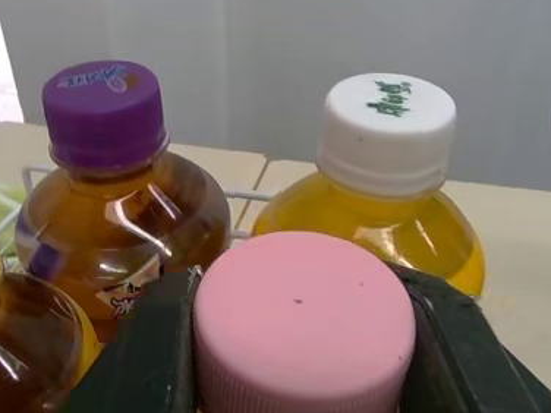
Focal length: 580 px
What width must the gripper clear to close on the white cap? 3 cm
